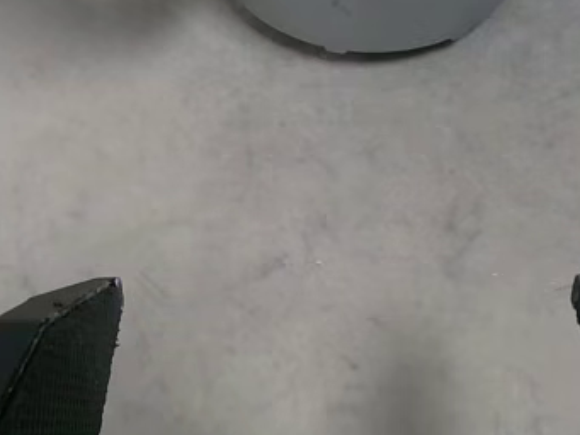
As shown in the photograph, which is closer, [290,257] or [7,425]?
[7,425]

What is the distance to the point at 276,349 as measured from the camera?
12.0cm

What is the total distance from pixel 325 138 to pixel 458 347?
5.2 cm

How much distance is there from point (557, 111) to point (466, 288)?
0.153 feet

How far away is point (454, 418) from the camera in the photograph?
0.11 m

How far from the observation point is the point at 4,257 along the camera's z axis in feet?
0.42

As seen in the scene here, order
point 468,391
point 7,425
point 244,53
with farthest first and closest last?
1. point 244,53
2. point 468,391
3. point 7,425

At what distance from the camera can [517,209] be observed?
0.13 meters

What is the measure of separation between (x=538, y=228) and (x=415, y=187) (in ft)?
0.08

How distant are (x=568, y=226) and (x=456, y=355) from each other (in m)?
0.04

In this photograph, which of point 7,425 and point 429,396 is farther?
point 429,396

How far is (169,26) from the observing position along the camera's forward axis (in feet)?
0.52

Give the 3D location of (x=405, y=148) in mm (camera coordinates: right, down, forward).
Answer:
(24, -14, 141)

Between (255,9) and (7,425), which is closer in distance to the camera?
(7,425)

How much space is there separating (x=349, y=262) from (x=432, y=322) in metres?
0.02

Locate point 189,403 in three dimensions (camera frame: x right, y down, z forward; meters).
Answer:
(-0.017, 0.032, 0.115)

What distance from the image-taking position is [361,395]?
11.5 cm

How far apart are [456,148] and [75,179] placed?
0.08 meters

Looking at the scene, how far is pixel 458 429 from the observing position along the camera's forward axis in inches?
4.31

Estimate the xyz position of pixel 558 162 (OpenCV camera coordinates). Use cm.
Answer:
(5.4, -1.1, 13.7)

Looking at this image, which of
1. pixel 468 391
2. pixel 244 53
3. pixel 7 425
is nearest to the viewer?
pixel 7 425

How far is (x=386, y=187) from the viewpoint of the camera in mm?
137

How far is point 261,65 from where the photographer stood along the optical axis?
0.15 metres
